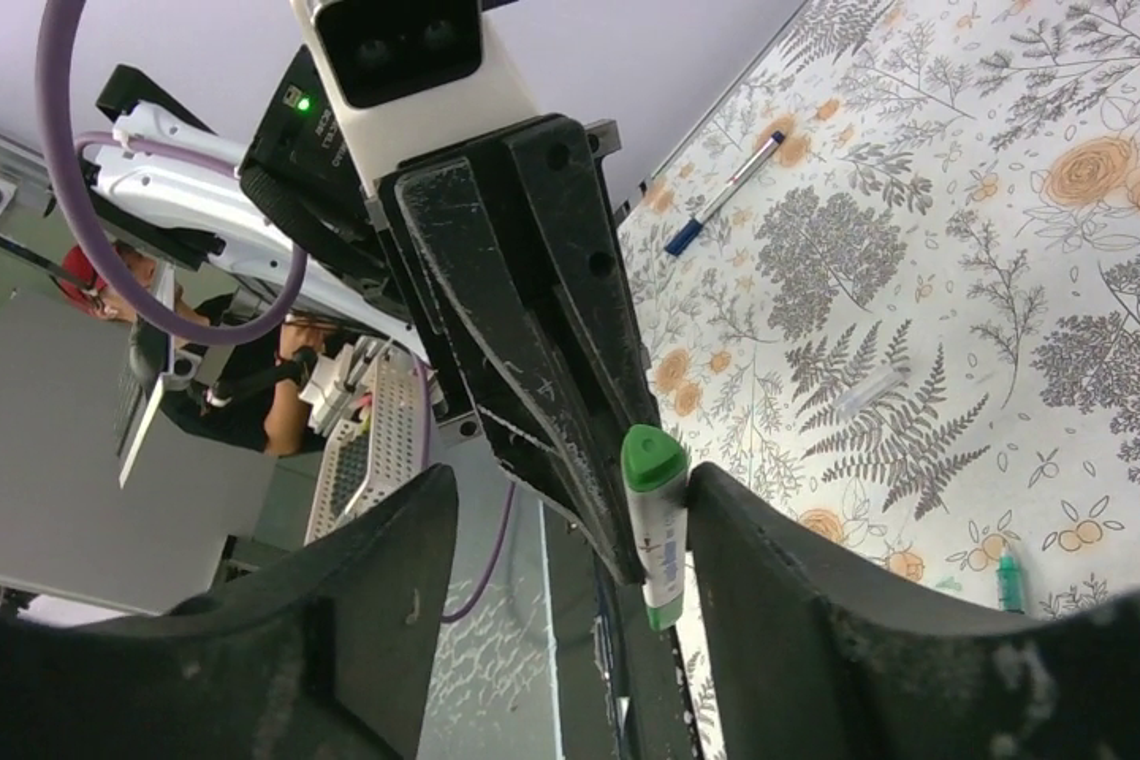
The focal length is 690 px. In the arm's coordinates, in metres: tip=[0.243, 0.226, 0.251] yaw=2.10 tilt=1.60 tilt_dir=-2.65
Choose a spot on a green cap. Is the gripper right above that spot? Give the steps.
Green cap: pixel (654, 463)
Where the gripper would land: (1080, 702)
Gap right in the picture ≈ 0.023 m (measured in the arm's xy plane; from this camera angle, the point appears left of the landing spot)
Gap up in the picture ≈ -0.011 m (measured in the arm's xy plane; from this camera angle, the point appears above the landing spot)
Picture right, in the arm's axes = (cos(yaw), sin(yaw)) = (cos(2.10), sin(2.10)) = (-0.505, 0.863)
Picture up, in the arm's axes = (-sin(yaw), cos(yaw)) = (-0.863, -0.505)
Move = gap right × picture right + gap up × picture up = 0.023 × (-0.505, 0.863) + (-0.011) × (-0.863, -0.505) = (-0.002, 0.025) m
New position = tip + move = (0.243, 0.226) + (-0.002, 0.025) = (0.241, 0.251) m
Length of the move = √((-0.002)² + 0.025²) = 0.025 m
Lined up (within 0.02 m)? 0.025 ≥ 0.02, so no
